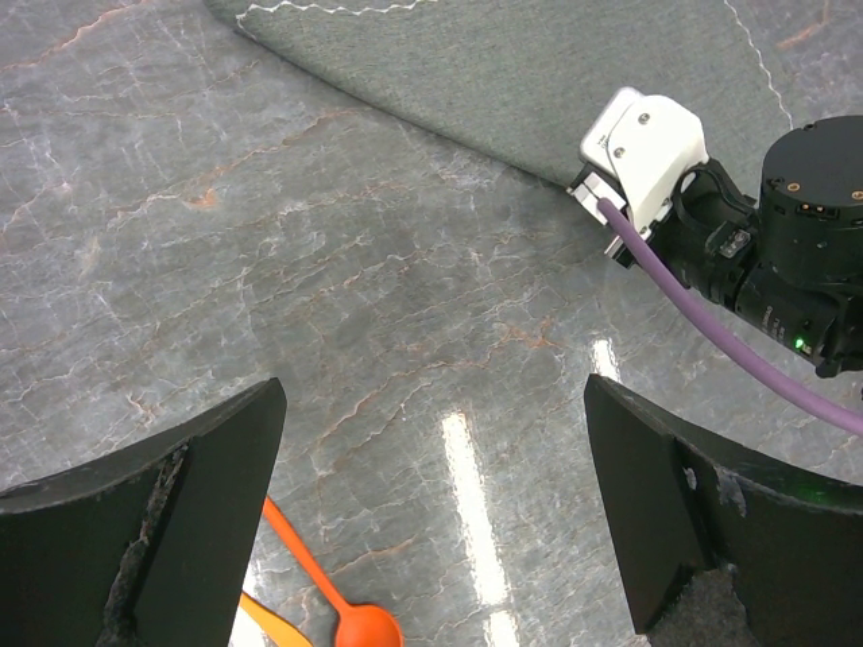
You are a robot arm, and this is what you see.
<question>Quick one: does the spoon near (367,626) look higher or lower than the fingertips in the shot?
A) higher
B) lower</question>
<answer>B)</answer>
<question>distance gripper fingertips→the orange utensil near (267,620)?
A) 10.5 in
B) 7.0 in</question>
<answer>A)</answer>
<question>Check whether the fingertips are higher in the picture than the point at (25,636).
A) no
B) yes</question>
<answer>B)</answer>
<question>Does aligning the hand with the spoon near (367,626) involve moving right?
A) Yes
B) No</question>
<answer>B)</answer>
